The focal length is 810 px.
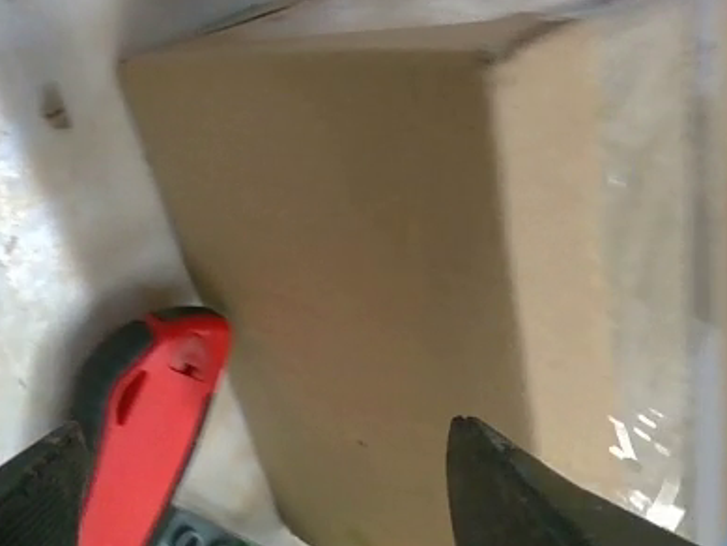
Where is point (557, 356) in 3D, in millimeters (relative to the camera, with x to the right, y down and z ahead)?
(39, 17, 171)

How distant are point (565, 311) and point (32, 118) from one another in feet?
0.446

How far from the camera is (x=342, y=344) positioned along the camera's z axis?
20.7cm

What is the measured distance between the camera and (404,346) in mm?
190

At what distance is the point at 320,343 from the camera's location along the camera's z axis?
0.700 ft

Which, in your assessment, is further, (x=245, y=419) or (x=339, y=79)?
(x=245, y=419)

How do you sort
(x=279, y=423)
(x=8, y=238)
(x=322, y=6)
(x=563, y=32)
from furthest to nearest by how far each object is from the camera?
(x=279, y=423)
(x=322, y=6)
(x=8, y=238)
(x=563, y=32)

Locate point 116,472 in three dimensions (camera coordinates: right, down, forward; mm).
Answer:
(-68, 54, 211)

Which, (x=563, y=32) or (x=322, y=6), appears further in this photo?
(x=322, y=6)

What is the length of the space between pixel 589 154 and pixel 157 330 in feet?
0.390

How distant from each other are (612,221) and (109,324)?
0.450ft

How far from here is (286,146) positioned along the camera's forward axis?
18.3 centimetres

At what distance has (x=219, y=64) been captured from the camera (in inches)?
7.30

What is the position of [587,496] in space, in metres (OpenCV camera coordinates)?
(0.029, 0.030, 0.109)

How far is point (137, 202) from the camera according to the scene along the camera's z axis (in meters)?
0.225

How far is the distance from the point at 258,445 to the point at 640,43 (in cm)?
17.4

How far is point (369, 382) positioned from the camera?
0.206 m

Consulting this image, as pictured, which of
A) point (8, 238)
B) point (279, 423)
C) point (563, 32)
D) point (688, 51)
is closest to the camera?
point (563, 32)

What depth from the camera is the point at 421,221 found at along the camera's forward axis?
16.6cm

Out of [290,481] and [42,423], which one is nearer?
[42,423]

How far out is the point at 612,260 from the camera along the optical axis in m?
0.173

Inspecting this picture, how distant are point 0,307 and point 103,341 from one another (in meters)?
0.033

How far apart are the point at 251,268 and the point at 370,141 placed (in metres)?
0.066
